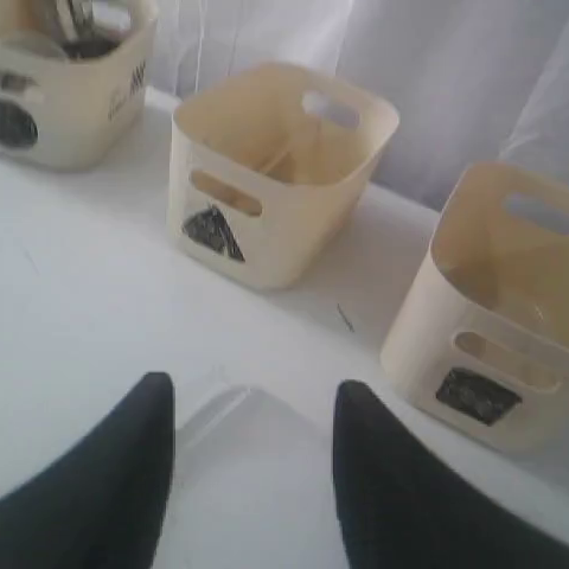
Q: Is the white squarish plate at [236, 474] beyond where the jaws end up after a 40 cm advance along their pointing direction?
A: no
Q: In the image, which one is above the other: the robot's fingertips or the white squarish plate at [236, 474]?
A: The robot's fingertips appear above the white squarish plate at [236, 474] in the image.
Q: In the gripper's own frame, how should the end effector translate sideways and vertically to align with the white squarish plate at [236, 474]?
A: The gripper should go 0.5 in left and 9.3 in down.
